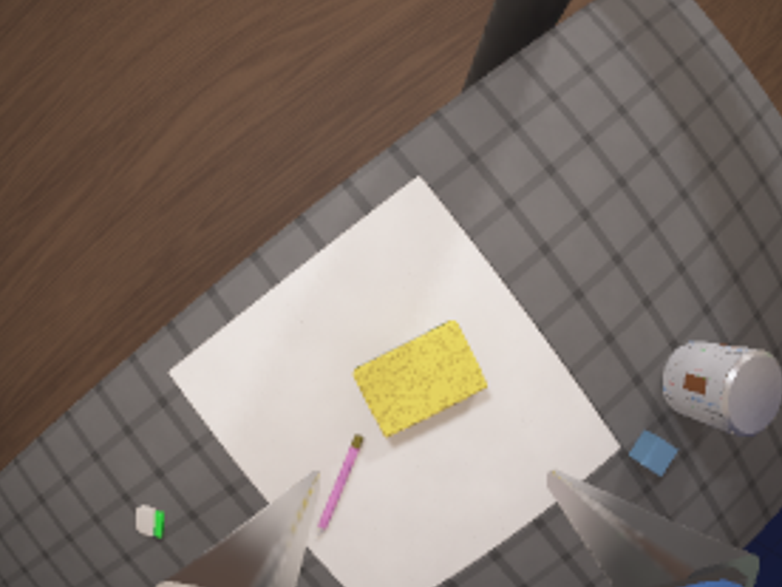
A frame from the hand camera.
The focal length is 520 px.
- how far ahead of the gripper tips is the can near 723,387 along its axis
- approximately 187 millimeters
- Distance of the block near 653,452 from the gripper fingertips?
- approximately 367 millimeters
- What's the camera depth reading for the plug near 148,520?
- approximately 444 millimeters
